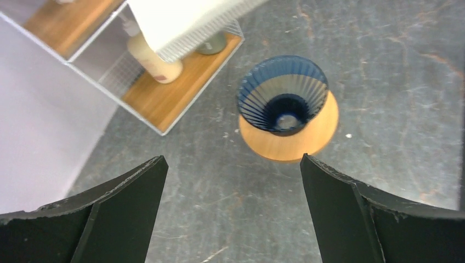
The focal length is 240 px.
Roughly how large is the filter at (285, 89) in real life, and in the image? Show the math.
Actual size ≈ 9.5 cm
Opposite edges: (251, 124), (313, 62)
Size in the image = √((313 − 251)² + (124 − 62)²) = 88 px
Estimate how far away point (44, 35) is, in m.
0.367
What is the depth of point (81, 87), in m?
0.541
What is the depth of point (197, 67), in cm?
57.0
